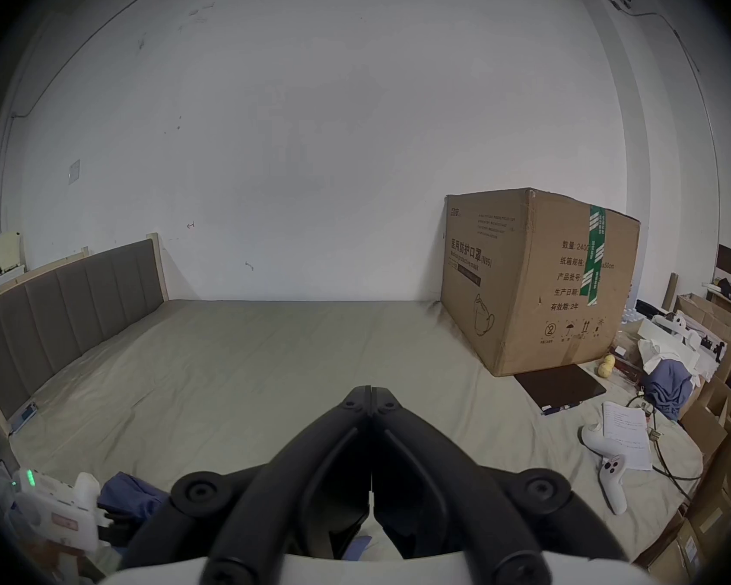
From the camera's viewpoint, is the surface at [349, 117] closer in than the surface at [365, 360]? (yes/no) Answer: no
What's the distance from my viewpoint to the surface at [512, 199] in centimetres? A rough figure will do. Don't use digits. Answer: fifty-one centimetres
farther from camera: the surface at [378, 269] than the surface at [235, 316]? (yes/no) Answer: yes
Give the depth of the surface at [217, 376] relative to the camera. (Unit: centimetres) A rough figure will do. Don't use digits. Answer: fifty-seven centimetres
What is the direct line distance between the surface at [512, 199] and the surface at [217, 376] in centimetres? A rough figure will do. Don't use digits. Answer: ninety centimetres
For the log: distance between the surface at [529, 225] and the surface at [365, 360] in centimetres? A rough figure will do. Don't use digits. Answer: fifty-five centimetres
What is the distance between the camera and the surface at [529, 225] in centimetres? A rough figure will do. Don't use digits. Answer: forty-six centimetres
distance the surface at [378, 269] and the surface at [235, 316]
(Unit: centimetres) A rough figure will do. Don't use digits. Answer: sixty-seven centimetres
